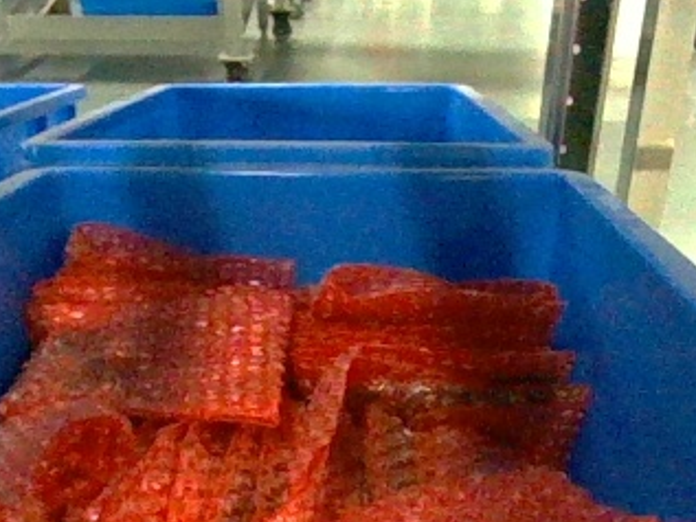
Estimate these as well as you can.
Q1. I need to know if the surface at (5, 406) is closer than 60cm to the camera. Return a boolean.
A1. True

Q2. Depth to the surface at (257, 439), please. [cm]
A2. Approximately 39.6cm.

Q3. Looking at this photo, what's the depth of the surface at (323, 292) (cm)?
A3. 47.1cm from the camera.

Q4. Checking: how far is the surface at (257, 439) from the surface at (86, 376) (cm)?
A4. Close to 9.7cm.

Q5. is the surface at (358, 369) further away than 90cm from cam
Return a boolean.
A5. False

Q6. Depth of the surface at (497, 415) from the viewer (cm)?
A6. Somewhere near 44.5cm.

